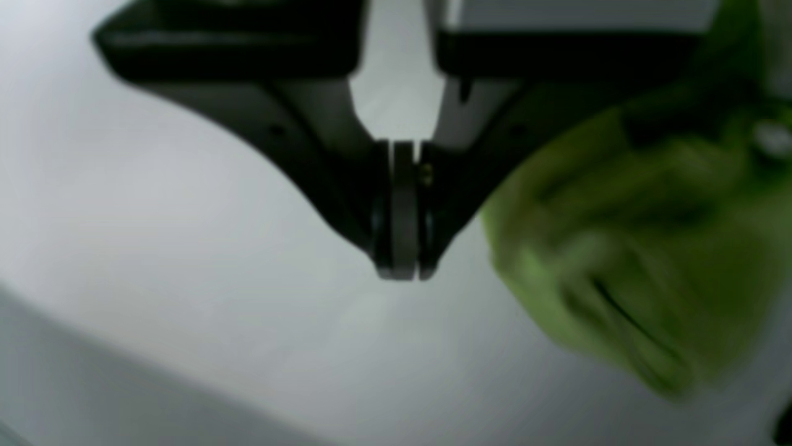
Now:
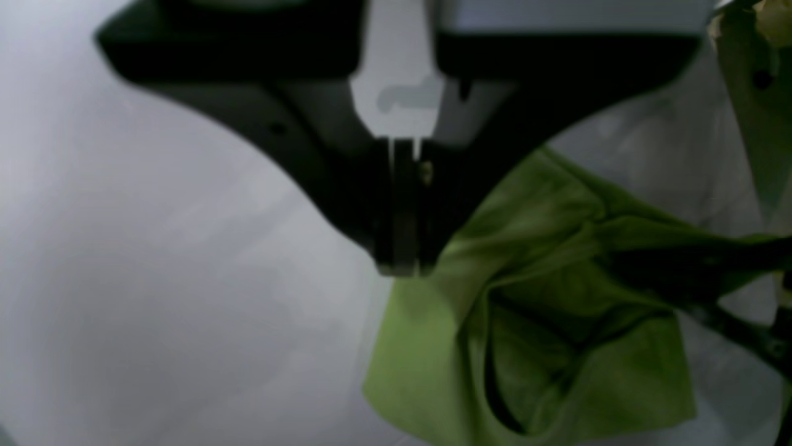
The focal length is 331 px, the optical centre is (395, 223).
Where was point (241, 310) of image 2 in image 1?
[444, 297]
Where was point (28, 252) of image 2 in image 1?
[274, 299]
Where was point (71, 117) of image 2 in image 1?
[276, 182]
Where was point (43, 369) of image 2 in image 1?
[308, 379]
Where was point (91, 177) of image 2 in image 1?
[308, 226]
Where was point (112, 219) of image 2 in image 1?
[333, 254]
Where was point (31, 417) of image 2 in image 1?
[303, 419]
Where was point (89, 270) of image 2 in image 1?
[327, 297]
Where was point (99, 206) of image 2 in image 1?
[321, 247]
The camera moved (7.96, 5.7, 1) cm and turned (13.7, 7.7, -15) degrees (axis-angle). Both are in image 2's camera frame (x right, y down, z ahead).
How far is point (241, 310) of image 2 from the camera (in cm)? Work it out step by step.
In image 1: (444, 297)
Lens distortion: small
Without the rotation = (444, 297) rotated by (-13.7, -7.7, 15) degrees = (368, 390)
Shift in x = 368 - 241 = 127 px
Pixels from centre = 368 - 395 = -27 px
Depth = (focal length · move right - pixels from centre · move ahead) / shift = (331 · 7.96 - (-27) · 1) / 127 = (2634.76 - (-27)) / 127 = 2661.76 / 127 = 21.0 cm
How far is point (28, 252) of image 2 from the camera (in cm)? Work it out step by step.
In image 1: (274, 299)
Lens distortion: small
Without the rotation = (274, 299) rotated by (-13.7, -7.7, 15) degrees = (179, 350)
Shift in x = 179 - 28 = 151 px
Pixels from centre = 179 - 395 = -216 px
Depth = (focal length · move right - pixels from centre · move ahead) / shift = (331 · 7.96 - (-216) · 1) / 151 = (2634.76 - (-216)) / 151 = 2850.76 / 151 = 18.9 cm
